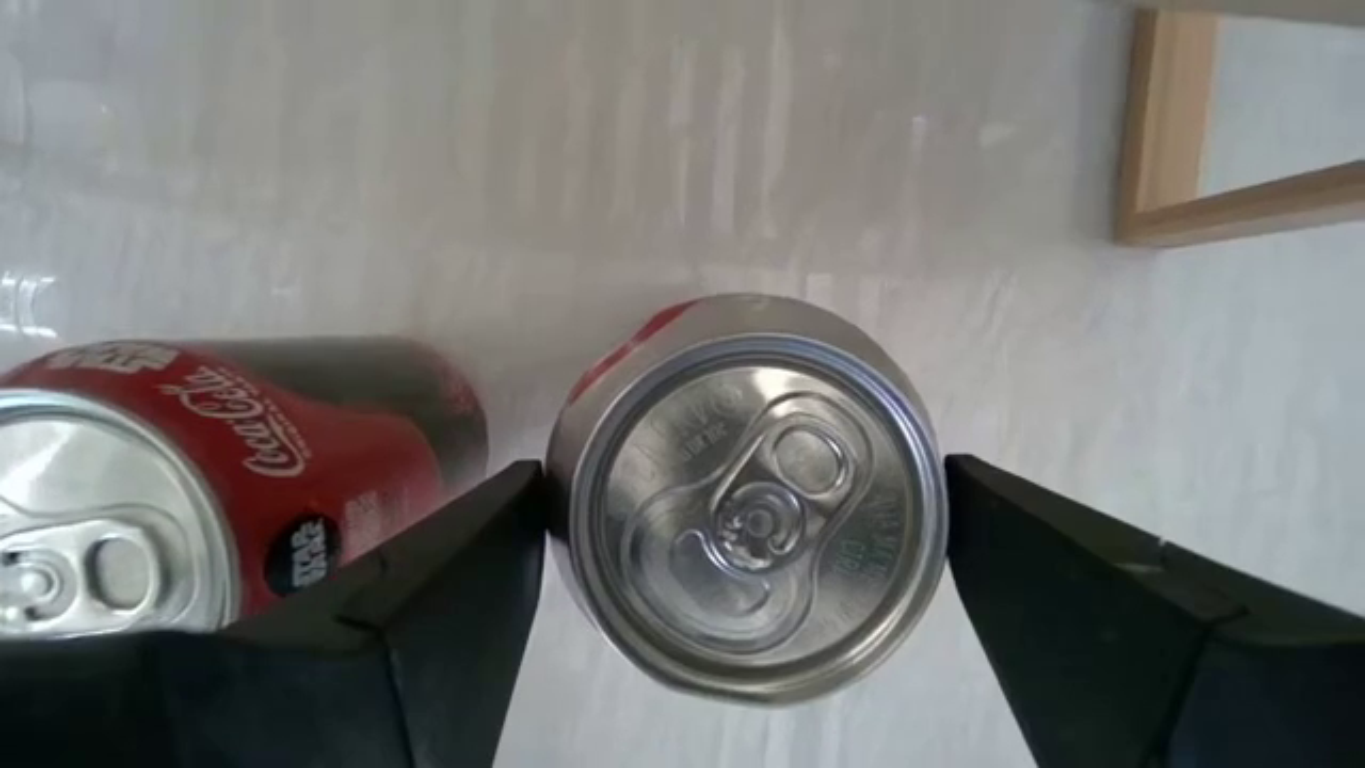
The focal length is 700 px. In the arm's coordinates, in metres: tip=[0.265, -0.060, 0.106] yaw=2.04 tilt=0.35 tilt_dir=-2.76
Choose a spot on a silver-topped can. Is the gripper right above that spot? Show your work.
Silver-topped can: at (747, 502)
Going straight down, the gripper lands at: (744, 497)
Offset right in the image ≈ -0.001 m
Offset up in the image ≈ 0.002 m
Image right, in the arm's axes = (cos(yaw), sin(yaw)) = (cos(2.04), sin(2.04)) = (-0.452, 0.892)
Image up, in the arm's axes = (-sin(yaw), cos(yaw)) = (-0.892, -0.452)
Move = offset right × image right + offset up × image up = -0.001 × (-0.452, 0.892) + 0.002 × (-0.892, -0.452) = (-0.001, -0.002) m
Goal = tip + move = (0.265, -0.060) + (-0.001, -0.002) = (0.264, -0.062) m
Distance to move = √((-0.001)² + (-0.002)²) = 0.002 m
Lined up (within 0.02 m)? 0.002 < 0.02, so yes
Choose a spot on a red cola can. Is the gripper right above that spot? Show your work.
Red cola can: at (203, 481)
Going straight down, the gripper lands at: (744, 497)
Offset right in the image ≈ -0.074 m
Offset up in the image ≈ 0.005 m
Image right, in the arm's axes = (cos(yaw), sin(yaw)) = (cos(2.04), sin(2.04)) = (-0.452, 0.892)
Image up, in the arm's axes = (-sin(yaw), cos(yaw)) = (-0.892, -0.452)
Move = offset right × image right + offset up × image up = -0.074 × (-0.452, 0.892) + 0.005 × (-0.892, -0.452) = (0.029, -0.068) m
Goal = tip + move = (0.265, -0.060) + (0.029, -0.068) = (0.294, -0.128) m
Distance to move = √(0.029² + (-0.068)²) = 0.074 m
Lined up (within 0.02 m)? 0.074 ≥ 0.02, so no
